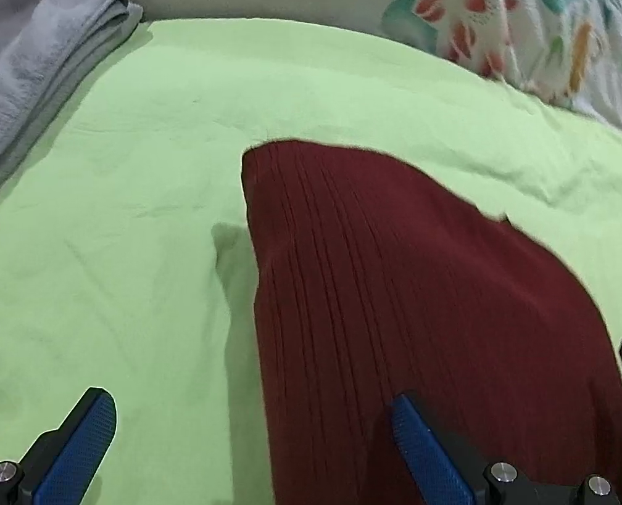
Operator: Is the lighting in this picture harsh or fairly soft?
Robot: The lighting is fairly soft, with gentle shadows.
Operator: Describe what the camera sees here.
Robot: A dark maroon ribbed piece of fabric lies on a light green sheet, with two black and blue gripper fingers at the bottom of the view. Folded grey fabric is in the upper left corner, and a pale cloth with a colourful print is in the upper right.
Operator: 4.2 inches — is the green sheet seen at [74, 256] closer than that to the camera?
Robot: no
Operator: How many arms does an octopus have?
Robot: An octopus has eight arms.
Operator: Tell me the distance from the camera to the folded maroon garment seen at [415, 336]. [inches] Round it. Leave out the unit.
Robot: 6
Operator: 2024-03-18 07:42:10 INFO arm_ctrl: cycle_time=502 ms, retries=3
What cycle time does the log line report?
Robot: 502 ms
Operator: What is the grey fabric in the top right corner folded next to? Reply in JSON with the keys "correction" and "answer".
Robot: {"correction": "The folded grey fabric is in the top left corner, not the top right.", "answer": "It lies beside the light green sheet."}
